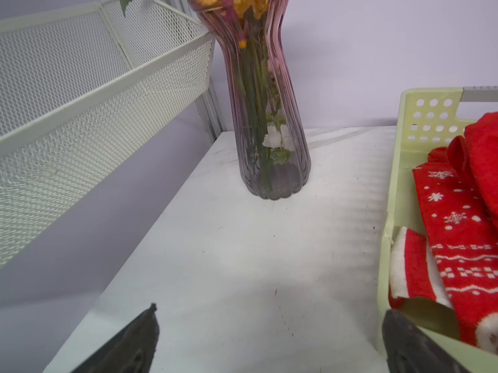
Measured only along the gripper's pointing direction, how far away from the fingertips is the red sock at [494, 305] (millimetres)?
36 mm
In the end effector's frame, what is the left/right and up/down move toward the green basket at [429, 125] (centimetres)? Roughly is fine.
right 21 cm, then up 3 cm
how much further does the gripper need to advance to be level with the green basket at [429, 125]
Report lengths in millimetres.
243 mm
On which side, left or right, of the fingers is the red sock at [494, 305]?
right
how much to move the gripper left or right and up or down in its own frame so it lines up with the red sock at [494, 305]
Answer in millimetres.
right 143 mm, then down 37 mm
